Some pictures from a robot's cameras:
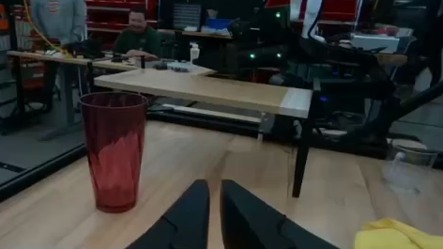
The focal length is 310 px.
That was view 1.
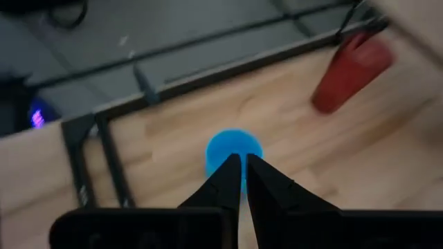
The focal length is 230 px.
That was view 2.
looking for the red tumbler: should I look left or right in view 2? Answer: Right
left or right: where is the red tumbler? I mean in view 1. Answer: Left
